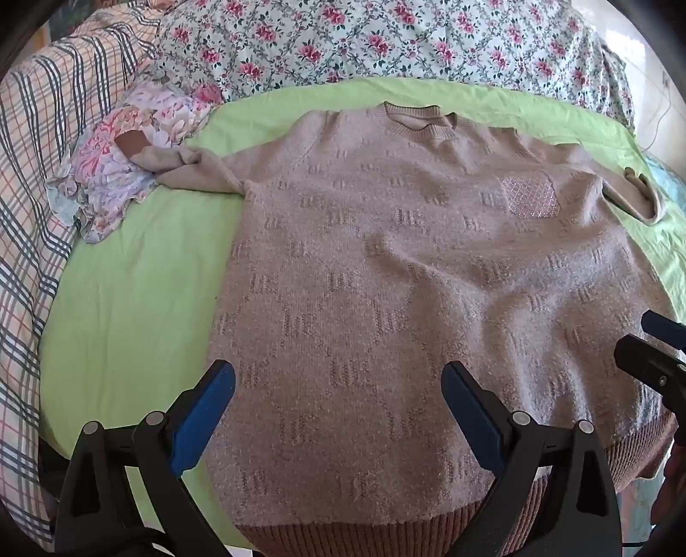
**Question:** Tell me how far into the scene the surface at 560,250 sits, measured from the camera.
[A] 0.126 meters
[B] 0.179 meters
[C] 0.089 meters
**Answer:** [B] 0.179 meters

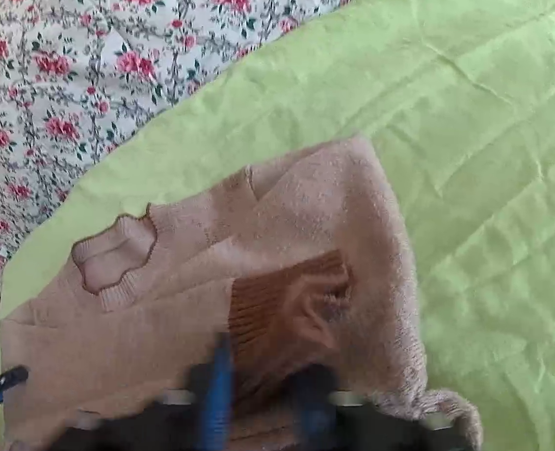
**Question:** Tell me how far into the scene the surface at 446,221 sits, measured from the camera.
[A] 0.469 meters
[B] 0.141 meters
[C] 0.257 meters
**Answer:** [B] 0.141 meters

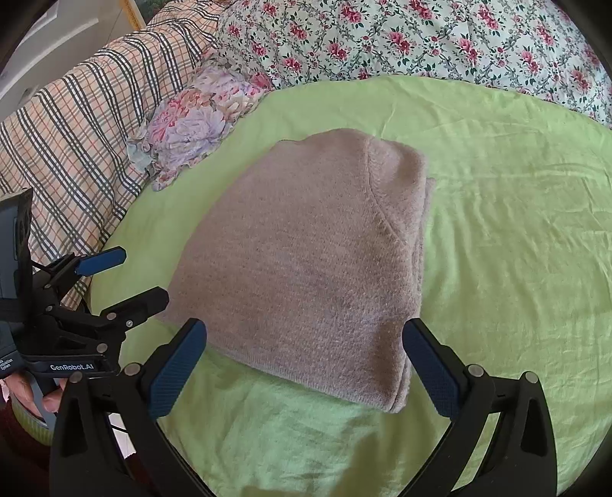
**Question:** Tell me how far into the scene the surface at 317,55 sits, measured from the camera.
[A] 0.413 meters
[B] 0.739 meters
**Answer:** [A] 0.413 meters

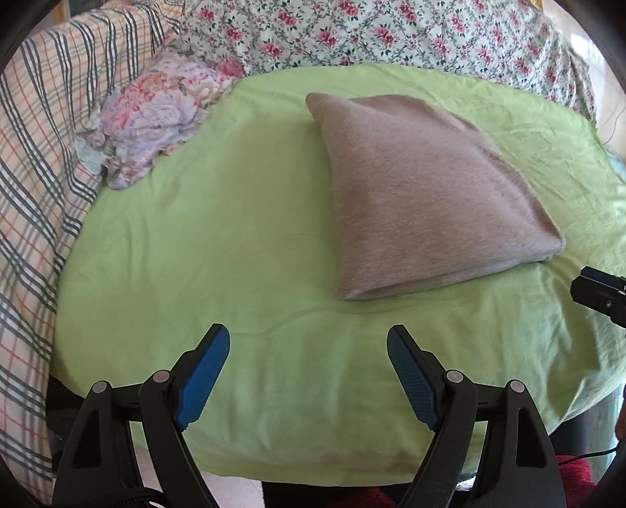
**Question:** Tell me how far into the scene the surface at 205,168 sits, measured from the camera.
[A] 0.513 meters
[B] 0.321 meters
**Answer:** [B] 0.321 meters

